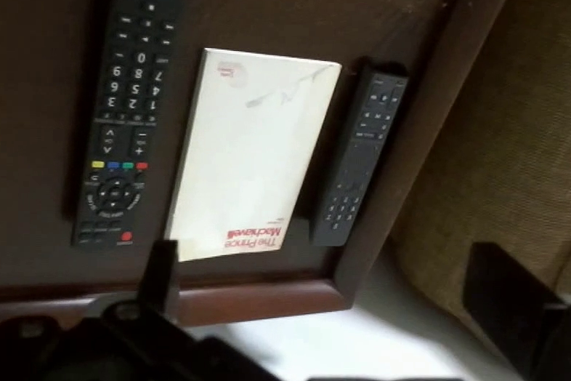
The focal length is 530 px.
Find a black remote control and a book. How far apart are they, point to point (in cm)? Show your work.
Black remote control: at (129, 106), depth ≈ 35.6 cm
Book: at (255, 153), depth ≈ 44.4 cm
Difference in the image plane ≈ 9.3 cm
Depth difference = 44.4 - 35.6 = 8.8 cm
Distance = √(difference in the image plane² + depth difference²) = √(9.3² + 8.8²) = 12.8 cm
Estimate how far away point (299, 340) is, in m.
0.66
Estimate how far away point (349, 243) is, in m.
0.55
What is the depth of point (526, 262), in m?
0.65
